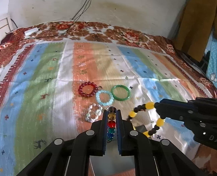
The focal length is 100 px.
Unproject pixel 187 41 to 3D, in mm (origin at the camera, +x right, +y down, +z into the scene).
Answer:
(933, -553, 854)

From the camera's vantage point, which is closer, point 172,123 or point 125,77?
point 172,123

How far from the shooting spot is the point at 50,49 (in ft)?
1.70

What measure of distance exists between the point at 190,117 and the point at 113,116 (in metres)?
0.09

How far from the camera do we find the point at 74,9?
2.441 ft

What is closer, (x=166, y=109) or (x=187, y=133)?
(x=166, y=109)

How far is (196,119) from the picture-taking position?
0.07 m

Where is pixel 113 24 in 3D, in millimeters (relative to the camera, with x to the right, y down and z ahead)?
(54, -690, 959)

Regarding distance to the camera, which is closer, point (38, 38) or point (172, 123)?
point (172, 123)

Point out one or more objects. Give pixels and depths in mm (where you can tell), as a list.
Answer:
- pale blue bead bracelet (105, 97)
- red bead bracelet (88, 89)
- shiny metal tin (111, 163): 194 mm
- striped cloth (43, 82): 333 mm
- green bangle (120, 92)
- multicoloured glass-bead bracelet (111, 125)

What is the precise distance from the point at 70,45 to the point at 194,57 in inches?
46.92

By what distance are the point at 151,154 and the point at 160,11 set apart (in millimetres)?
1422

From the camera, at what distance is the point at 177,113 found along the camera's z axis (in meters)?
0.10

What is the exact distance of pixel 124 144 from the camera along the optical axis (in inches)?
2.69

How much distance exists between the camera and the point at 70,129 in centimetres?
24.1

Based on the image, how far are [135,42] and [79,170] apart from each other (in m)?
1.03

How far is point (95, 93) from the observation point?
361 millimetres

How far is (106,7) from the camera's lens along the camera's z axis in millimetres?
796
